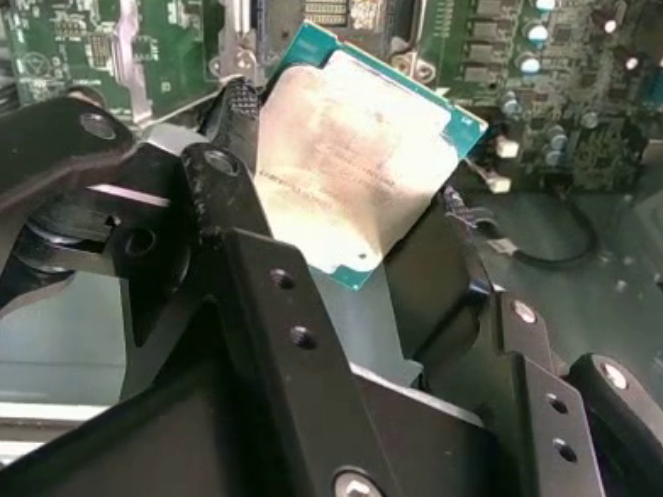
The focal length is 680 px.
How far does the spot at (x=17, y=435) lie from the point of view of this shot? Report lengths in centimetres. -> ~22.4 centimeters.
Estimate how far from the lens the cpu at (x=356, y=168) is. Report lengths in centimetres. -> ~14.2 centimeters.
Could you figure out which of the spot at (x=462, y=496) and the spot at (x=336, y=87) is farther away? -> The spot at (x=336, y=87).
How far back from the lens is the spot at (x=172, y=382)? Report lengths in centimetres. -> ~7.5 centimeters.
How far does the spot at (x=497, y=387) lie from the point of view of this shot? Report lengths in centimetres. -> ~10.0 centimeters.
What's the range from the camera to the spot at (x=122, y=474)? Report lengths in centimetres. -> ~6.2 centimeters.
